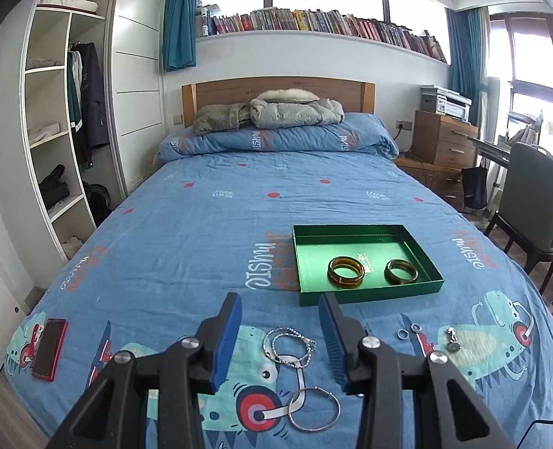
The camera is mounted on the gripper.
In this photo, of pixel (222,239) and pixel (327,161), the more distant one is pixel (327,161).
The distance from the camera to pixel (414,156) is 1.73 meters.
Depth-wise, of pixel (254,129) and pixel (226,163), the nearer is pixel (226,163).
